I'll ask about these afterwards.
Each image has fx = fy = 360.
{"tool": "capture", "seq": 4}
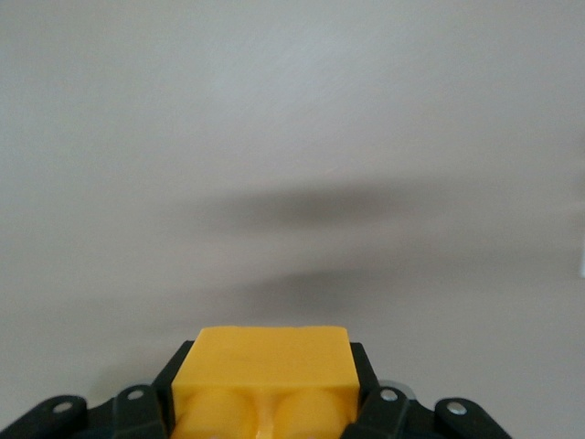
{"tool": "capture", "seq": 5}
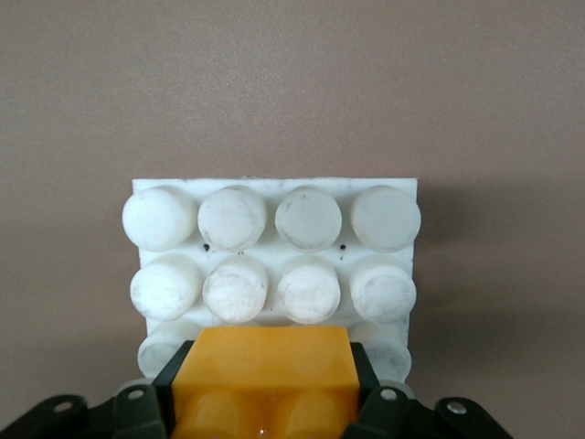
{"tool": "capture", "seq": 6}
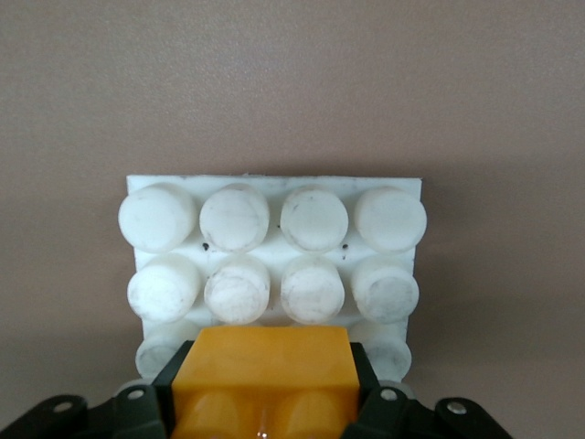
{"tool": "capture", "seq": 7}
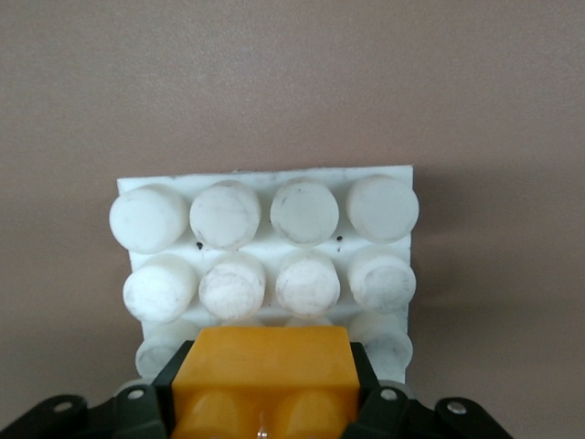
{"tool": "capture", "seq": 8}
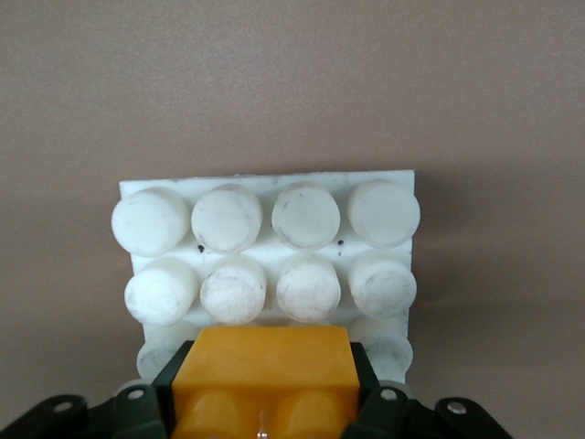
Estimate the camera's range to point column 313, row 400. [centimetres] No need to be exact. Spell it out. ten centimetres
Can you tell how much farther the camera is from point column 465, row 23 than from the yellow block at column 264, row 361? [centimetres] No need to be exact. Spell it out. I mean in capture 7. two centimetres
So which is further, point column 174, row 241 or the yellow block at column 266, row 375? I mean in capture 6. point column 174, row 241
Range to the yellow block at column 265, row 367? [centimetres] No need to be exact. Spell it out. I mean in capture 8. twelve centimetres
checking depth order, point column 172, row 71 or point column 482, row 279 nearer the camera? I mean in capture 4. point column 172, row 71
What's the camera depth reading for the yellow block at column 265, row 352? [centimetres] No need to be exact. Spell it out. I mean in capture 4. thirteen centimetres
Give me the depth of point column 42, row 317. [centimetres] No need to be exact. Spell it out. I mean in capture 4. thirty centimetres
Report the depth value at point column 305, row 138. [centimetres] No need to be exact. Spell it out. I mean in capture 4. twenty-five centimetres
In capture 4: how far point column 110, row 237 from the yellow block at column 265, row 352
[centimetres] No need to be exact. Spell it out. twenty-one centimetres
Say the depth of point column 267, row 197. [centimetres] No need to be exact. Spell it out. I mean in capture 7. fourteen centimetres
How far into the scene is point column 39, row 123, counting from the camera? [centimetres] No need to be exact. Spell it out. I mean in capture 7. fifteen centimetres
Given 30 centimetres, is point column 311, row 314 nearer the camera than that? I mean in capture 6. yes
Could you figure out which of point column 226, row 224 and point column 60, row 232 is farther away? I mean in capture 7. point column 60, row 232
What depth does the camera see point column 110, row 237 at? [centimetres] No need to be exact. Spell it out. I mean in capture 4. twenty-eight centimetres
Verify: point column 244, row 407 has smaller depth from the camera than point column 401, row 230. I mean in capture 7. yes
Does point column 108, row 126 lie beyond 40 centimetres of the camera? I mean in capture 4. no
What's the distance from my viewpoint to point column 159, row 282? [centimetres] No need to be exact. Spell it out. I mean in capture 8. fourteen centimetres
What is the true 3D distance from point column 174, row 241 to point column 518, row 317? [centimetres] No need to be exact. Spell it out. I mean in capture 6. seventeen centimetres
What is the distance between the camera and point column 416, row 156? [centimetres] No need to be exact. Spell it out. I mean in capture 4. twenty-five centimetres
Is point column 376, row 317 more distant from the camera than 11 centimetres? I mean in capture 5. yes
